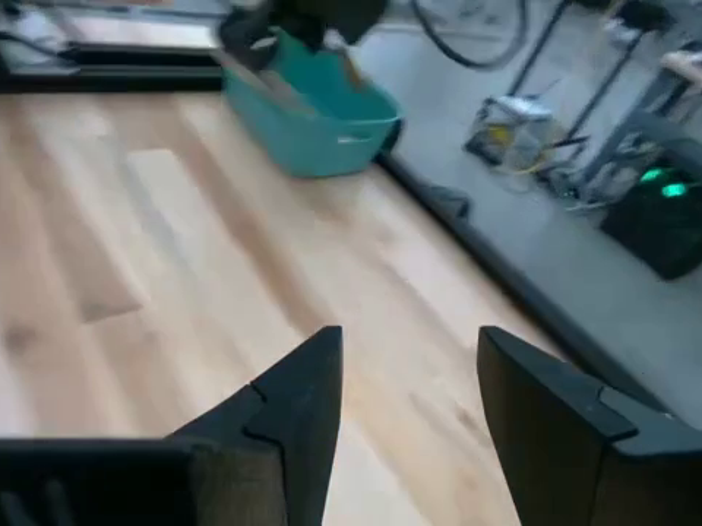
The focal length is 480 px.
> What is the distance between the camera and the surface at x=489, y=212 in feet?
8 ft
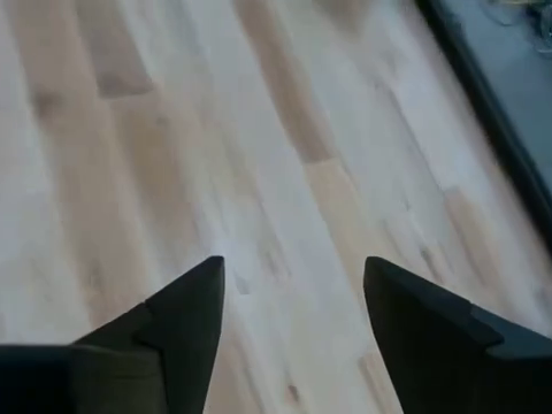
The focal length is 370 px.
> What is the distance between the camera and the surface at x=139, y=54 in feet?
1 ft
